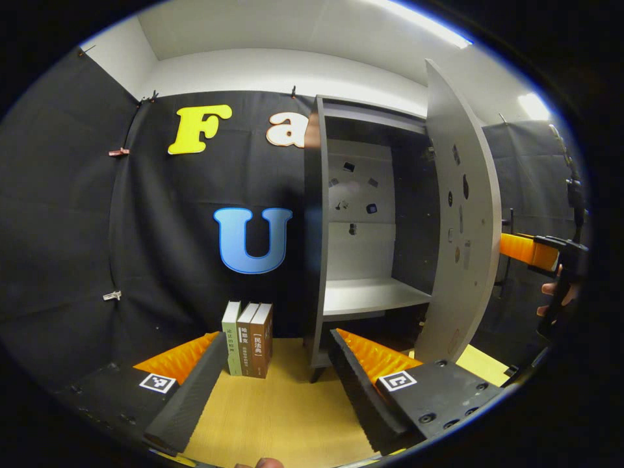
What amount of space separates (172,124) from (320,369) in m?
1.290

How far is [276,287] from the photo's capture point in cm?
88.4

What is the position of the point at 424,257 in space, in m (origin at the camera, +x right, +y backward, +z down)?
(0.377, -0.611, 0.085)

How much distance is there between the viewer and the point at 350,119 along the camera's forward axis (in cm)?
51.2

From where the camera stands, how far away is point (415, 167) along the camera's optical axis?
651mm

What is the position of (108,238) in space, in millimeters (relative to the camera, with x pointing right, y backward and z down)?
(-816, -537, 21)

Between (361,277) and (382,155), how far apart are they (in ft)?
1.938

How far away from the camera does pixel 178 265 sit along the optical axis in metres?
0.714

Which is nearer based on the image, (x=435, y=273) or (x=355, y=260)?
(x=435, y=273)

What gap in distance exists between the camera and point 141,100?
580 millimetres

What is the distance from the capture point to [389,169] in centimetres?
81.5

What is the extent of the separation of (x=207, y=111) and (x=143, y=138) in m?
0.348

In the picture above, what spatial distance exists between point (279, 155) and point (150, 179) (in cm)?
59.2

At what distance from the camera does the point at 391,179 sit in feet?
2.684

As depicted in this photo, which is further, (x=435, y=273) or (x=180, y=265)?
(x=180, y=265)

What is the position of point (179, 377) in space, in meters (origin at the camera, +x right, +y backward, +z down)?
(-0.065, -0.067, 0.088)

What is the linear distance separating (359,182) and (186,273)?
0.827 m

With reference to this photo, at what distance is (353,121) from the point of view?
52.5 centimetres

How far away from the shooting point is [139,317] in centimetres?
60.5

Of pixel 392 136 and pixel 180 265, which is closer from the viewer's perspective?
pixel 392 136

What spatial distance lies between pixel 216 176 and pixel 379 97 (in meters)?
1.160
